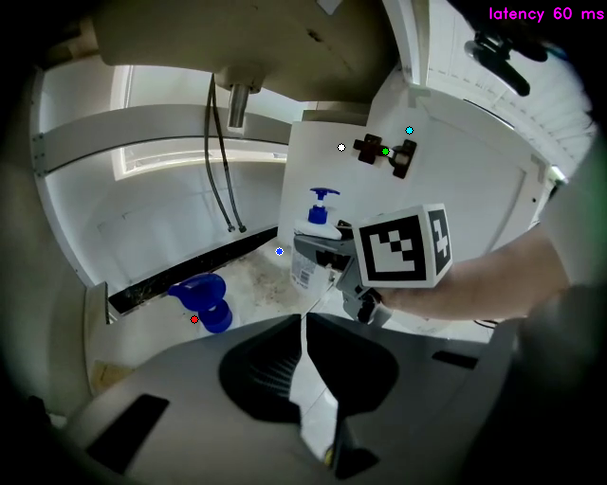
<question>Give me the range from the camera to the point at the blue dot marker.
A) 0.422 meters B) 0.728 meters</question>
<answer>A</answer>
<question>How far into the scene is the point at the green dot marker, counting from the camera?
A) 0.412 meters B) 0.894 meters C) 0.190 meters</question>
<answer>C</answer>
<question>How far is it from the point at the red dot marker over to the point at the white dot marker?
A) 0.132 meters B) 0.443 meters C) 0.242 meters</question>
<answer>B</answer>
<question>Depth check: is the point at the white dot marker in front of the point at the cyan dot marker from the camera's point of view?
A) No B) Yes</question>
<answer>A</answer>
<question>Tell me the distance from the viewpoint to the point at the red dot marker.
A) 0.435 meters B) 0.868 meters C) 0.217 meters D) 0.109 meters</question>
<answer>C</answer>
